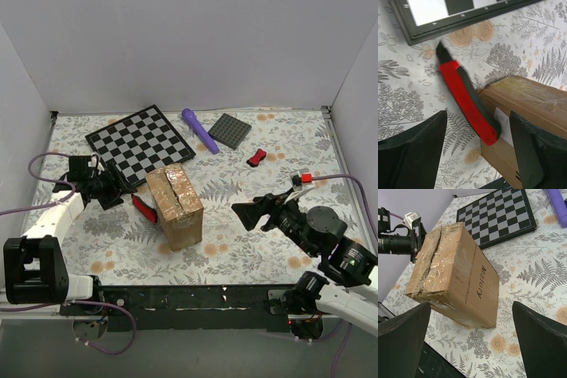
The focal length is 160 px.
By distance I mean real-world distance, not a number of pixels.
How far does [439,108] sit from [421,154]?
0.461ft

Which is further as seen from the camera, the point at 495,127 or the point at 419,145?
the point at 495,127

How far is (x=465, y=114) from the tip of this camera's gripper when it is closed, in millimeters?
64

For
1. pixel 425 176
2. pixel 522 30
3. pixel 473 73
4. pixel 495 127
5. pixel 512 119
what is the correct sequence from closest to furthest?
1. pixel 425 176
2. pixel 512 119
3. pixel 495 127
4. pixel 473 73
5. pixel 522 30

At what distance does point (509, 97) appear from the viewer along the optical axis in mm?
217

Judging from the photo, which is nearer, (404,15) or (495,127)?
(404,15)

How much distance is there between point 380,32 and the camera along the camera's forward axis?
155 millimetres

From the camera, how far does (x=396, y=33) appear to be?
16.3cm

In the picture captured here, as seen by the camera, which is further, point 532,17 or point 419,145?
point 532,17

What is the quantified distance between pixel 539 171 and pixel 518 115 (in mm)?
55

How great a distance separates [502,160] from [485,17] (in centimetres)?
22.3

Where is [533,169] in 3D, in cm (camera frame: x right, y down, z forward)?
(3.4, 4.2, 8.4)

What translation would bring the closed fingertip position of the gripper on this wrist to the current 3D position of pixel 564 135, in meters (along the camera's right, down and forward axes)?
(0.089, 0.023, 0.004)

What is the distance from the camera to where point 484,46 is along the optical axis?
234 millimetres

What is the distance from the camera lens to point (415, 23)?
151 millimetres

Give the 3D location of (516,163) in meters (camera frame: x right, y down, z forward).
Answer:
(0.065, 0.103, 0.226)

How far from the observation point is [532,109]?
189mm

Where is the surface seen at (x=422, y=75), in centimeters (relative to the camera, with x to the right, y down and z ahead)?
(-6.2, -2.4, 19.5)

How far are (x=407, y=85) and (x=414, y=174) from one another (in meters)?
0.131

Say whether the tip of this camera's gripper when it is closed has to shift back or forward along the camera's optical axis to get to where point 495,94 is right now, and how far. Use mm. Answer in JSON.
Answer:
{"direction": "forward", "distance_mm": 81}

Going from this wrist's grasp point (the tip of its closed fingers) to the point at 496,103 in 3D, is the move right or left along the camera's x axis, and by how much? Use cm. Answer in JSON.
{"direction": "right", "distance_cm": 3.0}

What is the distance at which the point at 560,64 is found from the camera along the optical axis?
40.0cm

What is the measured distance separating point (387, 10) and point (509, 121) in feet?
0.526

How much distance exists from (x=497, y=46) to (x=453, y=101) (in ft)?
0.372

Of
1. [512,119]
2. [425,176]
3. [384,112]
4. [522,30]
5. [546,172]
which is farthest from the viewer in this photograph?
[522,30]

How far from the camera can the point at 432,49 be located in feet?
0.627

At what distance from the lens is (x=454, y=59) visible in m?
0.213
